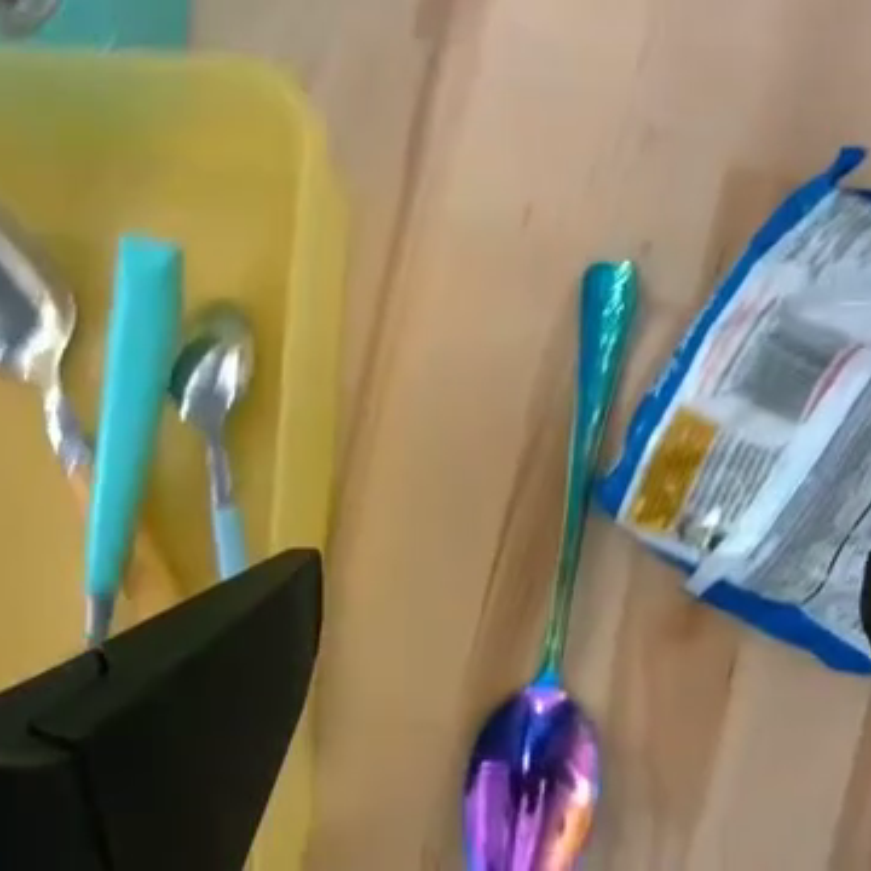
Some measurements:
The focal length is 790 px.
how to center the jaws on the teal-handled utensil located at [146, 298]? left or right, up or down, how much
[centimetres]
=> Left 12.3 cm, then up 1.7 cm.
Could you estimate how far the teal-handled utensil located at [146, 298] is from the camera, in centimetres?
=> 23.0 cm.
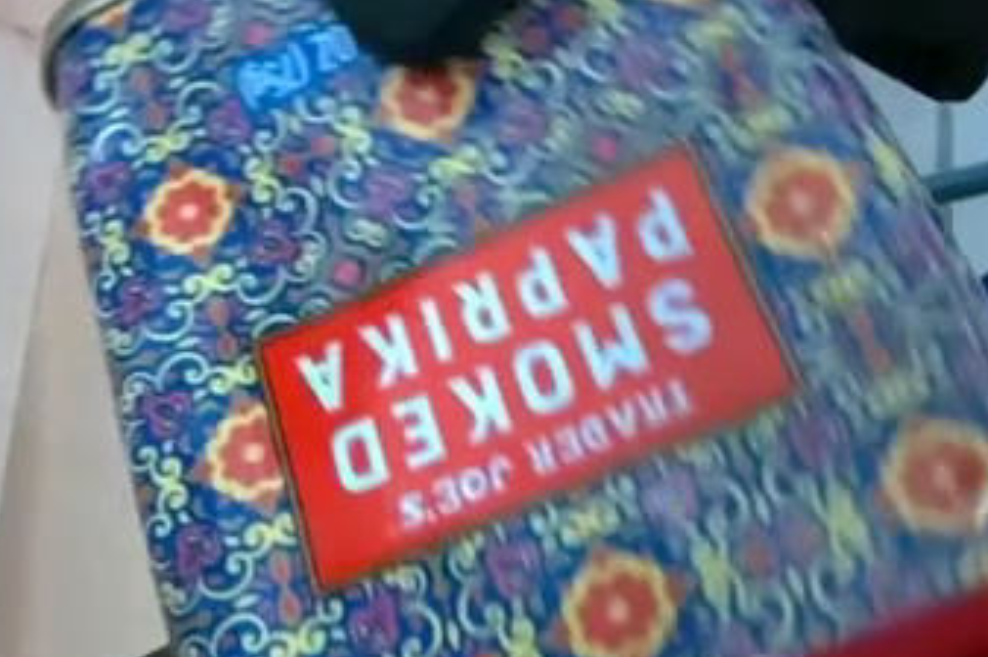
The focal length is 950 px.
how to center the jaws on the patterned paprika tin located at [620, 532]? left or right, up or down, how much
[centimetres]
=> Left 1.0 cm, then up 2.8 cm.
Could you estimate how far the patterned paprika tin located at [620, 532] is from the camera, in centimetres?
=> 6.3 cm.
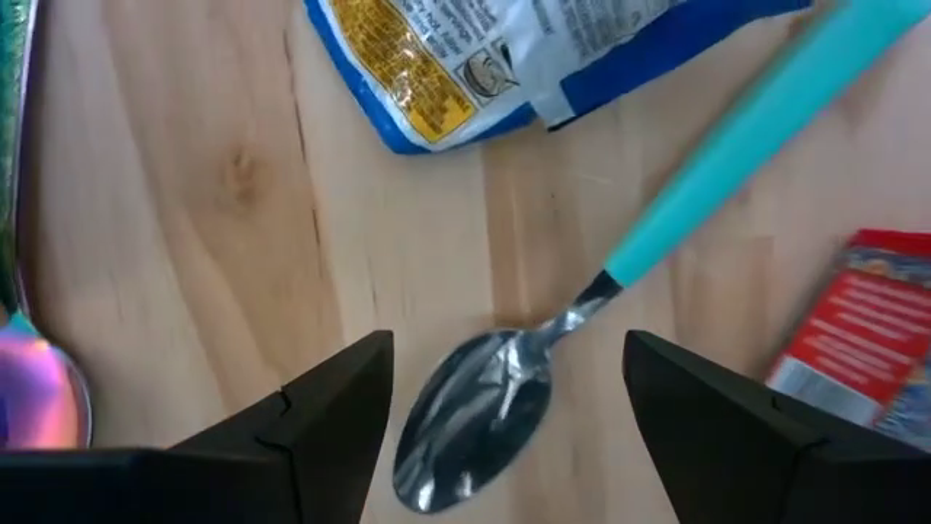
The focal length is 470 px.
how to center the jaws on the teal-handled utensil located at [483, 401]? left or right, up or down, how much
[centimetres]
=> Left 0.6 cm, then down 2.5 cm.
Could you estimate how far the long teal plastic handle located at [861, 28] is from the camera, in centimetres?
=> 11.7 cm.
